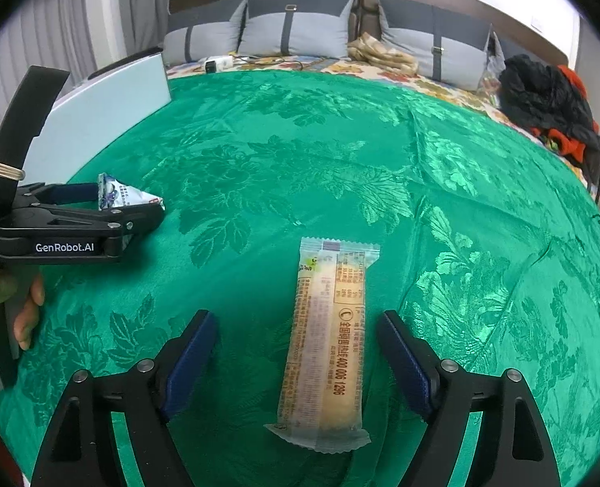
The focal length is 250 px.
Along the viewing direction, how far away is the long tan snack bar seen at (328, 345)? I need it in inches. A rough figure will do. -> Around 4 inches.
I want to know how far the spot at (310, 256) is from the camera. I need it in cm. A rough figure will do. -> Around 13 centimeters.
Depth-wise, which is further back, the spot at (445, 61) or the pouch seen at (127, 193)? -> The spot at (445, 61).
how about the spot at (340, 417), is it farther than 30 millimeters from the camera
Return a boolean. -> True
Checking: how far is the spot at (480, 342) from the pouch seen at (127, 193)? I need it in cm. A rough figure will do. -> Around 23 centimeters.
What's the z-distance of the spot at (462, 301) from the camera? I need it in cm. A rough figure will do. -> Around 12 centimeters.
